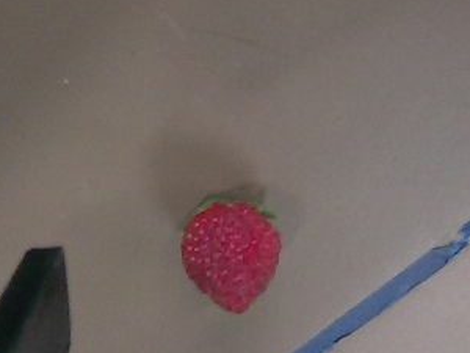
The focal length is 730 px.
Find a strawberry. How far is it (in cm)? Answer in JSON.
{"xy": [231, 245], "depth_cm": 21.8}
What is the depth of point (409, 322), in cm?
27.2
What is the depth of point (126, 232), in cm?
24.1
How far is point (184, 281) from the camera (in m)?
0.253
